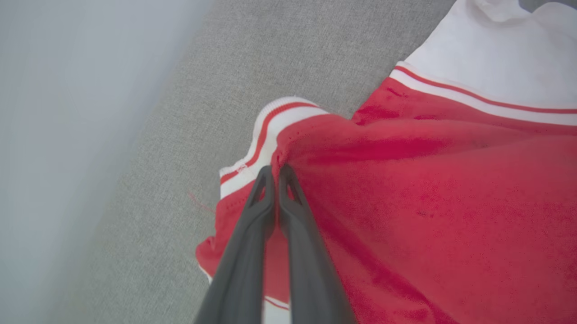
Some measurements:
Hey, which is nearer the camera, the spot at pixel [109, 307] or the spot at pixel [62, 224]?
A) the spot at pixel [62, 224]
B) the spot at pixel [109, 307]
B) the spot at pixel [109, 307]
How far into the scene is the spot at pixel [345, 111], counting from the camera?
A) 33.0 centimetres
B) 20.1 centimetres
B) 20.1 centimetres
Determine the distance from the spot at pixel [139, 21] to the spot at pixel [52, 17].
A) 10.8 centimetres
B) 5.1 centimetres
A) 10.8 centimetres
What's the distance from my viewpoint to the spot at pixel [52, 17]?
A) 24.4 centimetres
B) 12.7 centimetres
A) 24.4 centimetres
